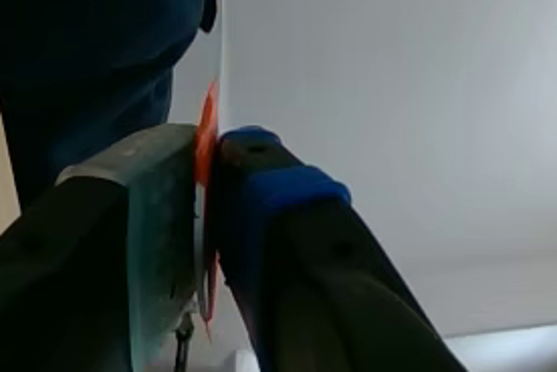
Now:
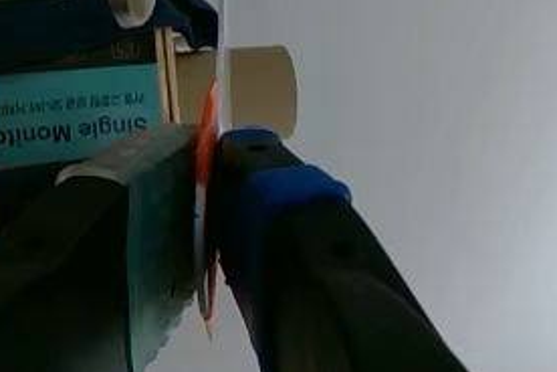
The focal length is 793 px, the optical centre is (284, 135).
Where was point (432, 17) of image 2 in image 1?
out of view
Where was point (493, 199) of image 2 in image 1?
out of view
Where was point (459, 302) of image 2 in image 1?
[465, 101]
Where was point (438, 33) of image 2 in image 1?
out of view
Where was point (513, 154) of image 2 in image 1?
out of view
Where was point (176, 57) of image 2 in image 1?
out of view
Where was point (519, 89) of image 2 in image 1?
out of view
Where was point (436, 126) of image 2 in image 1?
out of view
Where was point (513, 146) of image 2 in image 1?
out of view
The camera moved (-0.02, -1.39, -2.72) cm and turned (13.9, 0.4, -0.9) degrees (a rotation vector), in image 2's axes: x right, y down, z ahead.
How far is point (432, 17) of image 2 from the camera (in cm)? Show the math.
Same point in image 1: out of view, so can't triangulate
Depth by eye ≈ 110.1 cm
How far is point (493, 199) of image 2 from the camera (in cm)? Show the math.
Same point in image 1: out of view, so can't triangulate
Depth by eye ≈ 139.0 cm
